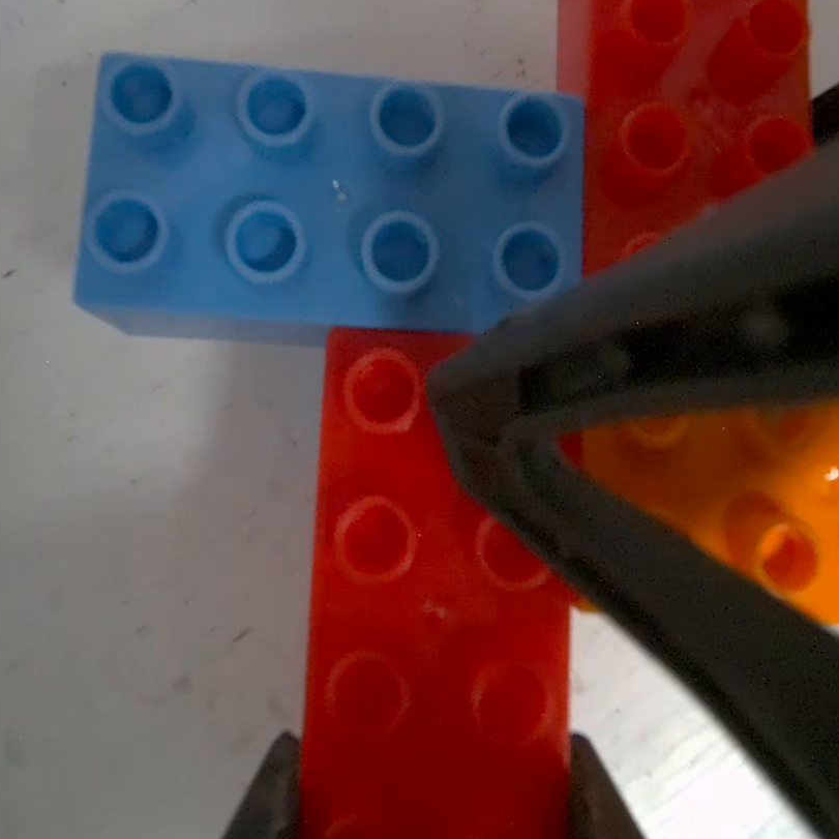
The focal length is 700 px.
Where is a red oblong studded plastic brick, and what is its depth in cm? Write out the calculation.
Location: (435, 750)
Edges: (311, 618), (567, 630)
Span in the image = sqrt((567 - 311)**2 + (630 - 618)**2) = 256 px
Actual span ~ 3.1 cm
Depth = focal length * actual span / span in the image = 700 * 3.1 / 256 = 8.5 cm
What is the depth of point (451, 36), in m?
0.134
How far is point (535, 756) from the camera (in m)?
0.082
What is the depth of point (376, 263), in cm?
8.8
